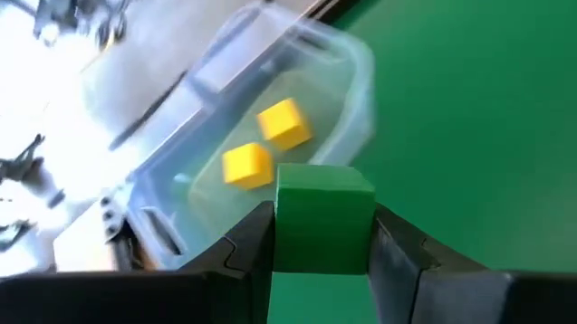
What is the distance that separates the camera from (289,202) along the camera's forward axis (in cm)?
8.8

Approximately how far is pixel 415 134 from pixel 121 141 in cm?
37.0

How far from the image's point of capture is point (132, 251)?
299 mm

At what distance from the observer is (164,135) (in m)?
0.364

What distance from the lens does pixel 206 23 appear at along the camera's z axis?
399 millimetres

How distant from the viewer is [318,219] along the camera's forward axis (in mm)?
88

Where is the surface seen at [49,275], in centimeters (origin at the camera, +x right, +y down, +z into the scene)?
(-2.9, 1.4, 3.5)

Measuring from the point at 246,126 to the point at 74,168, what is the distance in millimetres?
301

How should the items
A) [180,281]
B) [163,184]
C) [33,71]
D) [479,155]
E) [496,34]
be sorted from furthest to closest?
[33,71] > [163,184] > [496,34] > [479,155] > [180,281]

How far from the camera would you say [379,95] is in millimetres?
258

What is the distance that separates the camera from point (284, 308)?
0.231 metres

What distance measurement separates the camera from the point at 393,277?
0.074 m

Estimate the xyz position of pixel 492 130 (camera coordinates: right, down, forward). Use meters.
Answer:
(0.148, -0.023, 0.210)

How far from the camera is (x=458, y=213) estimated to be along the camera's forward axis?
20.2cm

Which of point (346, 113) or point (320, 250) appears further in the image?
point (346, 113)

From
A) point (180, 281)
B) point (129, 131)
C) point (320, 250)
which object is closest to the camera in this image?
point (180, 281)

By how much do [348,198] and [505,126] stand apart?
0.186 metres

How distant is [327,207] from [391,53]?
0.227m

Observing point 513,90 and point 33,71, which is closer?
point 513,90

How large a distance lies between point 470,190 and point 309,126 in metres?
0.141

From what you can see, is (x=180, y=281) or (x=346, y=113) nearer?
(x=180, y=281)

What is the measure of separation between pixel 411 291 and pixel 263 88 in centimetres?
27.9

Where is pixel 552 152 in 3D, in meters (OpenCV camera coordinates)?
(0.174, -0.006, 0.190)
